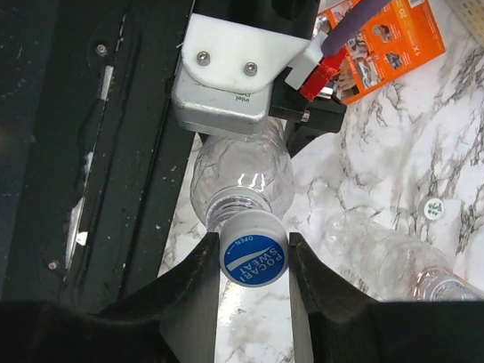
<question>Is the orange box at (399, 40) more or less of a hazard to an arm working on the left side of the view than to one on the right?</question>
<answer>less</answer>
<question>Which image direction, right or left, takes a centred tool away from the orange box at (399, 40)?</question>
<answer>left</answer>
